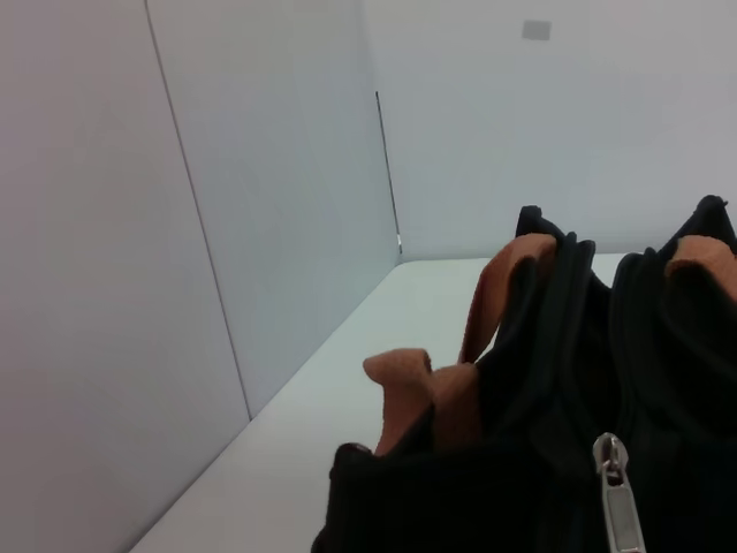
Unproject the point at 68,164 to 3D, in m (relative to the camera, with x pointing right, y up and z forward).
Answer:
(-0.186, 0.074, 0.451)

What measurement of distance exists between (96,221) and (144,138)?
79 mm

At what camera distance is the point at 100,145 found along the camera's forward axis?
476 millimetres

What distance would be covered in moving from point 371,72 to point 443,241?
0.767ft

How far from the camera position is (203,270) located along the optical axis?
0.573m

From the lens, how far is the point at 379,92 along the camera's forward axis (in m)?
0.877

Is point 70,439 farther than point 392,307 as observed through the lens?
No

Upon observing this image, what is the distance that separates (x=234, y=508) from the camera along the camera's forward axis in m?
0.504

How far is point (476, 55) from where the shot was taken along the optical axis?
0.816 m

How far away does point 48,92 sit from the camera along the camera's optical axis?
1.439 feet

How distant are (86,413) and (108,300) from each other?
76mm

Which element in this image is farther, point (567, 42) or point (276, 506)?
point (567, 42)

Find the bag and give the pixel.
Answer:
[554,462]

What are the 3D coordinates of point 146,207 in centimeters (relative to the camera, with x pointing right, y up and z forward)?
(-15.6, 5.2, 51.5)

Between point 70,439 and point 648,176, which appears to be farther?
point 648,176

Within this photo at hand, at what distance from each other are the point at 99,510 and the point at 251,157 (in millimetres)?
322

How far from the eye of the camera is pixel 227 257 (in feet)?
1.982

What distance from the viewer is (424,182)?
901 mm
